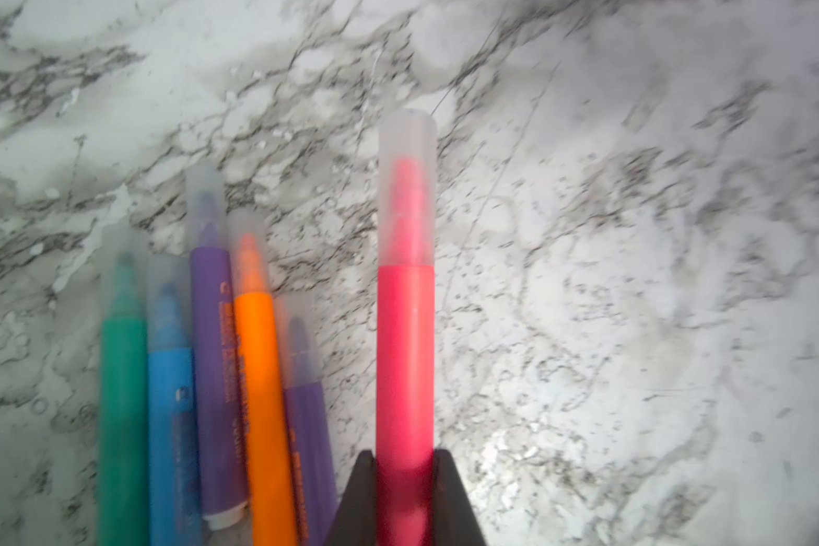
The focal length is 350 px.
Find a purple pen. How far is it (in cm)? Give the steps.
Location: (216, 363)
Edges: (207, 166), (226, 527)
Apparent size = sqrt((226 - 207)^2 + (527 - 166)^2) = 361 px
Physical size: about 13.8 cm
Depth = focal length * physical size / apparent size = 350 * 13.8 / 361 = 13.4 cm
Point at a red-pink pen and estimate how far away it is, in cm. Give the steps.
Location: (407, 245)
Edges: (377, 342), (434, 343)
Apparent size = sqrt((434 - 377)^2 + (343 - 342)^2) = 57 px
Physical size: about 1.4 cm
Depth = focal length * physical size / apparent size = 350 * 1.4 / 57 = 8.6 cm
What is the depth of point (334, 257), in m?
0.167
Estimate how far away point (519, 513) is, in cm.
15.5
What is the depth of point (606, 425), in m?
0.175
